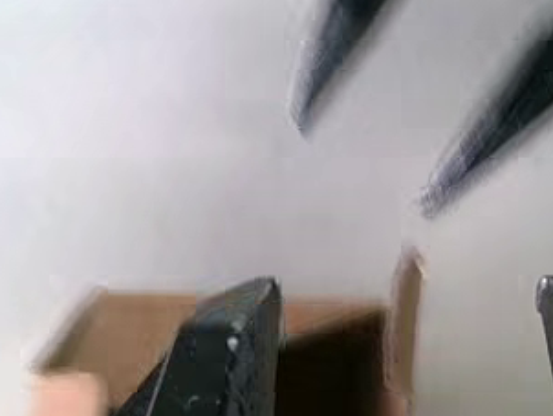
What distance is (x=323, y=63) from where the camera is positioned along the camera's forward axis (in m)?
0.181

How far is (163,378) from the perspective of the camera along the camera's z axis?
7.0 centimetres

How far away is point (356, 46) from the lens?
0.596 feet

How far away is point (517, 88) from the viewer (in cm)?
15.7
